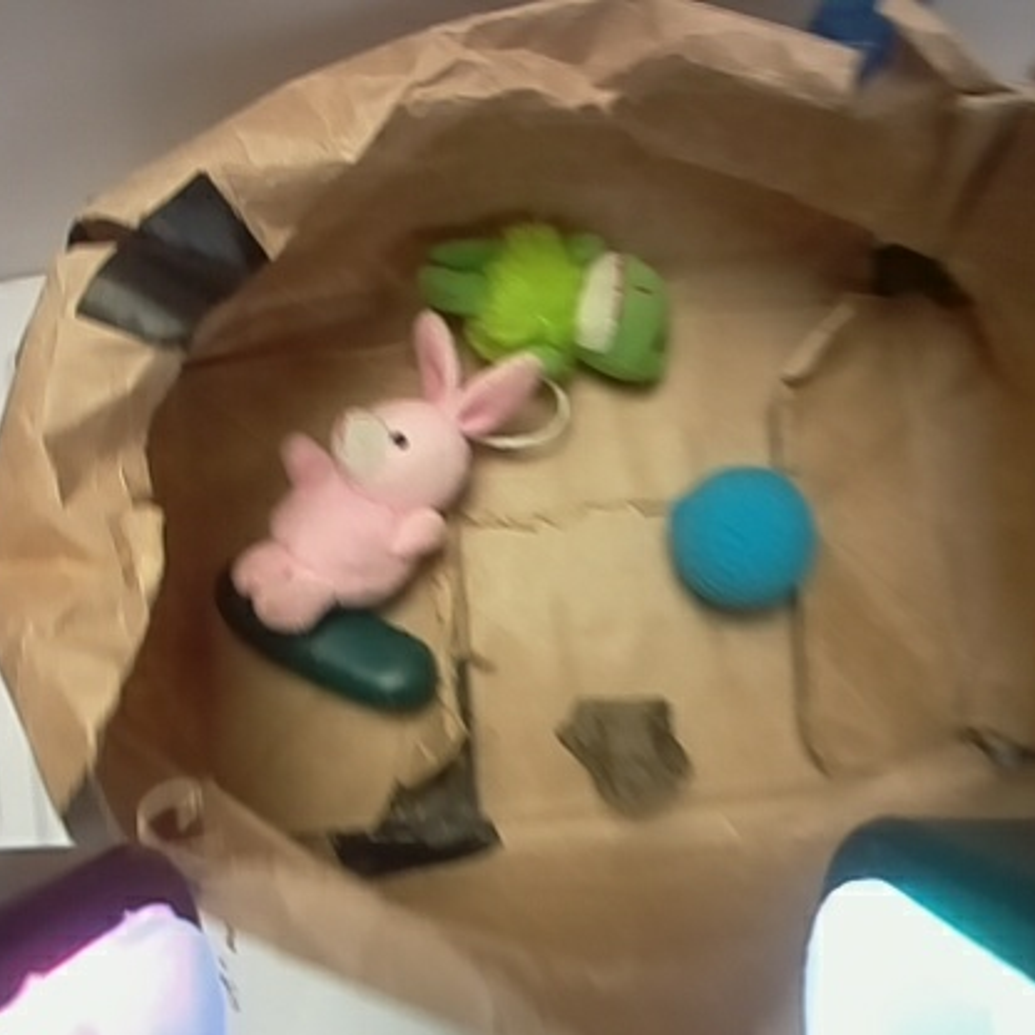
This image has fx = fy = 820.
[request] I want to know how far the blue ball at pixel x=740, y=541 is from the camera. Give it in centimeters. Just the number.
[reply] 22
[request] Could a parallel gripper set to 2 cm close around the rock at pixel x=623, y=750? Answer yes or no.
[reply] no
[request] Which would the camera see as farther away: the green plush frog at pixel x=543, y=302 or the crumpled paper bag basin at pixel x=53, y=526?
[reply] green plush frog
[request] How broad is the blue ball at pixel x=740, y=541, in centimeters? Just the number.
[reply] 4
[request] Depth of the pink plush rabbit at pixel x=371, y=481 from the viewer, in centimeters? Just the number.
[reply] 23
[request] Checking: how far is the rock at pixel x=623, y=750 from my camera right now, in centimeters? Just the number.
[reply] 23
